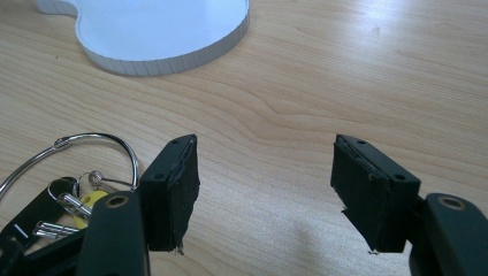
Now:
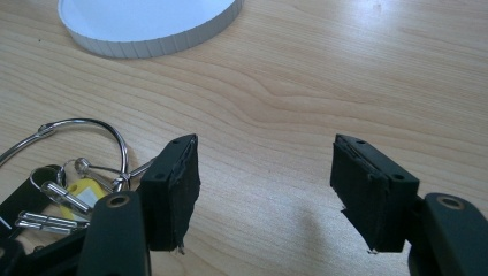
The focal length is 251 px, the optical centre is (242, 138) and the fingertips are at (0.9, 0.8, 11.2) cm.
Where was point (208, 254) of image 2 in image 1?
[214, 266]
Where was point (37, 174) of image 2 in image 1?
[53, 185]
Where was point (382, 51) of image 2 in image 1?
[380, 72]
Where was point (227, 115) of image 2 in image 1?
[233, 132]
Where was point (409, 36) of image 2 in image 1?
[406, 58]
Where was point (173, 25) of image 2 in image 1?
[184, 46]
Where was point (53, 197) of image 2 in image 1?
[68, 207]
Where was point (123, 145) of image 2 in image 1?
[135, 159]
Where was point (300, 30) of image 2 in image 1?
[303, 51]
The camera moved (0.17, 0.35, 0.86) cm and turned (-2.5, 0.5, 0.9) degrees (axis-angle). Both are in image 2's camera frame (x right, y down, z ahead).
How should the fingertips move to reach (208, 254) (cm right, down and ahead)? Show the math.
Same point in image 1: (214, 266)
Lens distortion: small
With the camera's turn undone = (214, 266) rotated by (2.5, -0.5, -0.9) degrees = (214, 253)
Shift in x = 214 − 208 = 6 px, too small to triangulate
Depth by eye ≈ 11.8 cm
Right of the camera = (x − centre x) × depth / focal length = (208 − 242) × 11.8 / 251 = -1.6 cm
Down from the camera = (y − centre y) × depth / focal length = (254 − 138) × 11.8 / 251 = 5.5 cm
From the fingertips = (right, down, depth) − fingertips = (-1.6, 5.5, 11.8) − (0.9, 0.8, 11.2) = (-2.5, 4.7, 0.6) cm
Between the fingers? no
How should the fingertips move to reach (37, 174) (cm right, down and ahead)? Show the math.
Same point in image 1: (53, 185)
Lens distortion: small
With the camera's turn undone = (53, 185) rotated by (2.5, -0.5, -0.9) degrees = (52, 177)
Shift in x = 52 − 37 = 15 px
Pixels from centre = 52 − 242 = -190 px
Depth = (focal length × move right − pixels from centre × move ahead) / shift = (251 × 0.17 − (-190) × 0.86) / 15 = (42.67 − (-163.4)) / 15 = 206.07 / 15 = 13.7 cm
Right of the camera ≈ -11.4 cm
Down from the camera ≈ 2.0 cm
From the fingertips = (right, down, depth) − fingertips = (-11.4, 2.0, 13.7) − (0.9, 0.8, 11.2) = (-12.3, 1.2, 2.5) cm
Between the fingers? no
